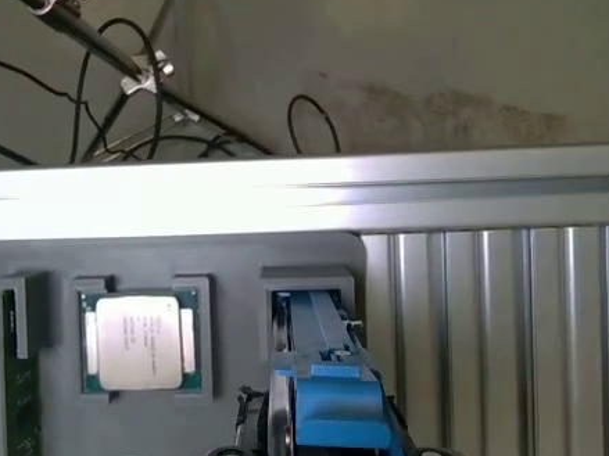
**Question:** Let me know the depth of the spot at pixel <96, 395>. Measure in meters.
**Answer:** 0.245 m

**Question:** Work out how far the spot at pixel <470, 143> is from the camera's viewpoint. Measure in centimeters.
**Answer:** 109.1 cm

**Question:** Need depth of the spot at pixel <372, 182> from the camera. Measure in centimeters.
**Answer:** 26.0 cm

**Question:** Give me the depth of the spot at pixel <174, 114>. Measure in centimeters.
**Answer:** 101.6 cm

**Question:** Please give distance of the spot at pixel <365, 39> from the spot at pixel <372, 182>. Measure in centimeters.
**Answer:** 89.9 cm

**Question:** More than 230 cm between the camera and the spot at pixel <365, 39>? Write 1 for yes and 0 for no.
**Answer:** 0

